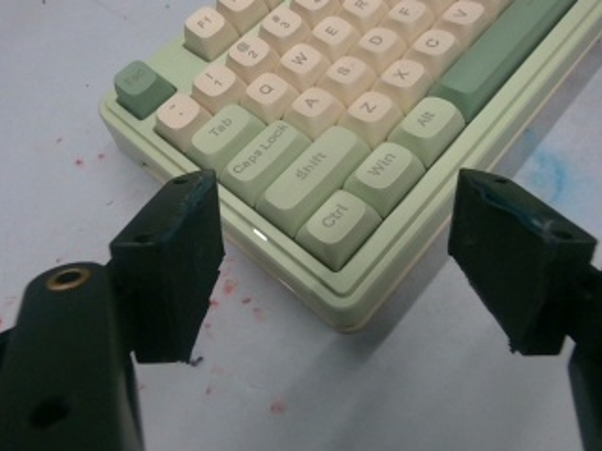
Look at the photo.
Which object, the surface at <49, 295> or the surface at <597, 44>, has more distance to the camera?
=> The surface at <597, 44>.
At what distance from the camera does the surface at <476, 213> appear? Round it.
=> About 0.09 m.
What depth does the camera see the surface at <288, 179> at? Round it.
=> About 0.13 m.
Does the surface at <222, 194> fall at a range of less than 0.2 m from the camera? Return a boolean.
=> True
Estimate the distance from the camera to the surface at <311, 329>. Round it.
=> About 0.14 m.
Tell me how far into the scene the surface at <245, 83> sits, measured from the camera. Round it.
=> About 0.16 m.
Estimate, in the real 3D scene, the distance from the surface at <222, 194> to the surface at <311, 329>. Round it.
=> About 0.06 m.
